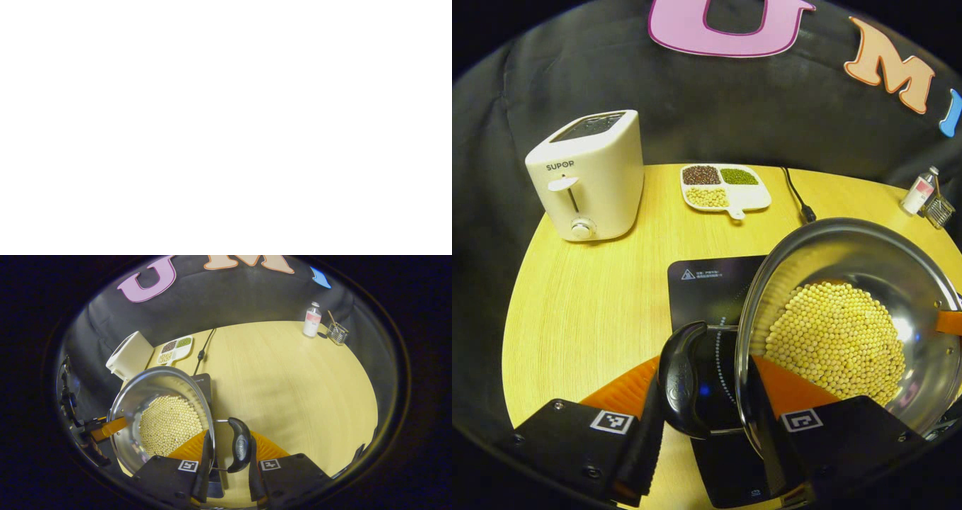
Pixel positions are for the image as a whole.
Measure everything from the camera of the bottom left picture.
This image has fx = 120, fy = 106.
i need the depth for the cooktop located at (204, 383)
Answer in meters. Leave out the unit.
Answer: 0.247
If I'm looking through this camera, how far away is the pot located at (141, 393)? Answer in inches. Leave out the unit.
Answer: 8.4
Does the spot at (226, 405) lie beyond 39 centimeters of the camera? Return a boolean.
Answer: False
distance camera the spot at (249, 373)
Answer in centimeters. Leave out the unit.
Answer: 30.3
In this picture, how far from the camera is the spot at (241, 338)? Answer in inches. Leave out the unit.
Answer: 15.4
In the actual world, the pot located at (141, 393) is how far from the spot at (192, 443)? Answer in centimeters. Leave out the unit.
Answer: 20.6
